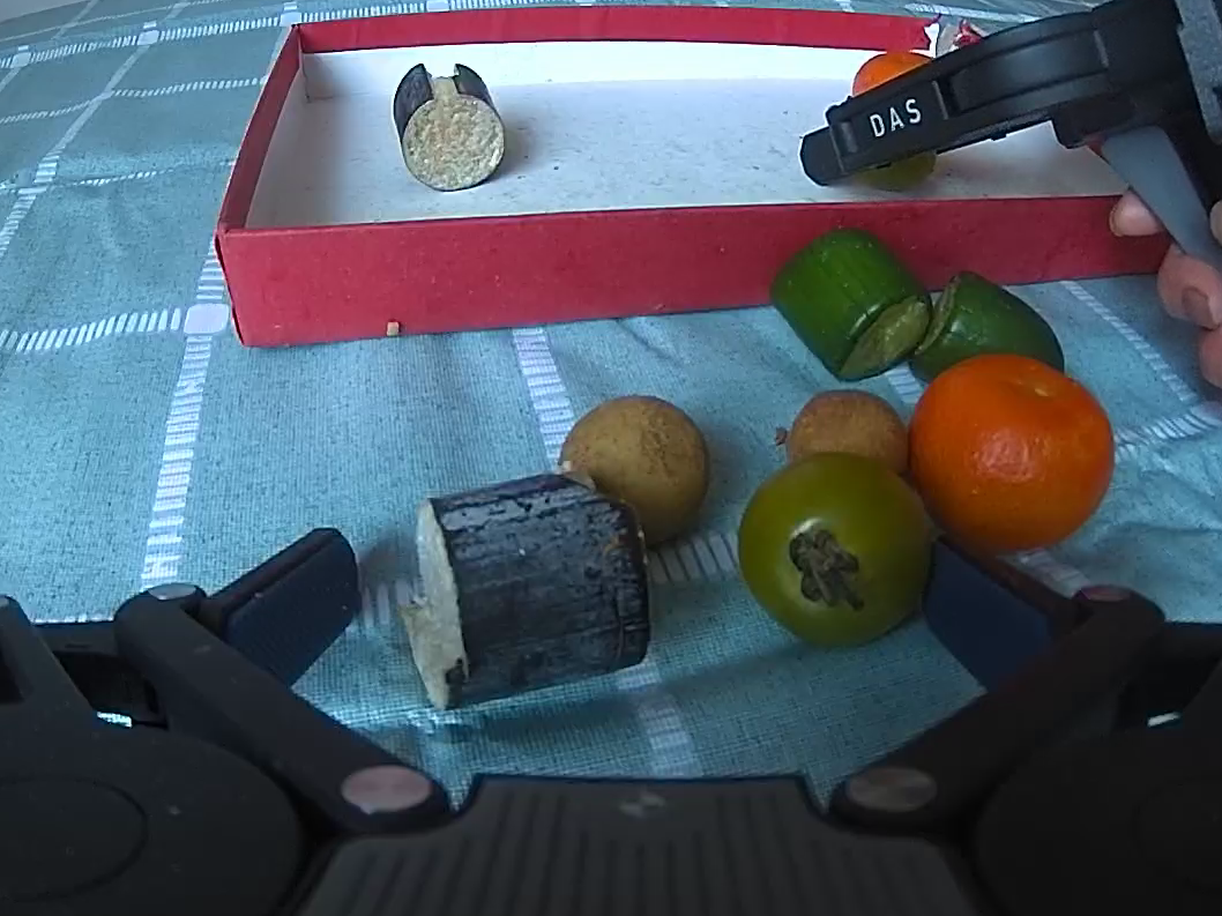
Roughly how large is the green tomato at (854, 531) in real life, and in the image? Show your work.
Actual size ≈ 3.2 cm
Edges: (771, 614), (904, 482)
Size in pixels = √((904 - 771)² + (614 - 482)²) = 187 px
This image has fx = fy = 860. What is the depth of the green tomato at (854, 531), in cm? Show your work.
Distance from the camera = focal length · actual size / size in pixels = 860 · 3.2 / 187 = 14.7 cm
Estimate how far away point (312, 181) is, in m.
0.280
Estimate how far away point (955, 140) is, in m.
0.197
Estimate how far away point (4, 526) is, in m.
0.151
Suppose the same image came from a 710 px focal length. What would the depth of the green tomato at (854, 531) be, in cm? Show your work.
Distance from the camera = focal length · actual size / size in pixels = 710 · 3.2 / 187 = 12.1 cm
